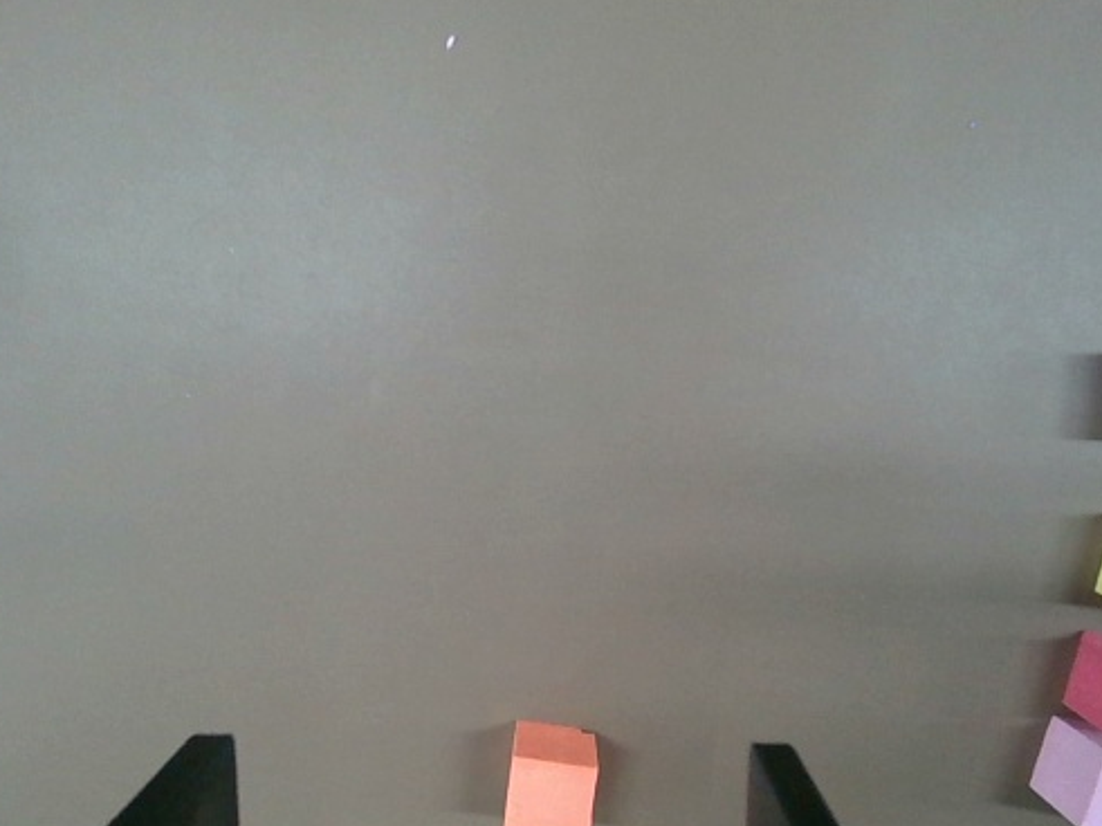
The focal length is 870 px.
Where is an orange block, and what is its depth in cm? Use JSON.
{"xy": [553, 755], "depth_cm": 61.0}
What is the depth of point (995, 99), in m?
0.59
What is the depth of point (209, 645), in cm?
64.6
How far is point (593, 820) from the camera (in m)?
0.67
